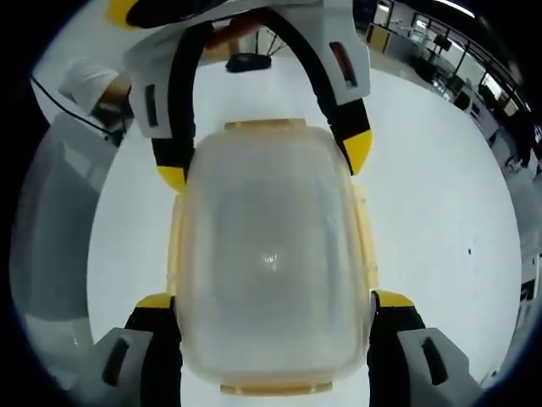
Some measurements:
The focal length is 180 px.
### Camera-to-spot at (134, 153) range?
Around 0.219 m

### How far from the camera would you say the spot at (133, 271) is?
Around 0.153 m

### The spot at (235, 104) — depth?
Around 0.246 m

### Which is farther from the spot the photo was taken from, the spot at (131, 185) or the spot at (388, 116)?
The spot at (388, 116)

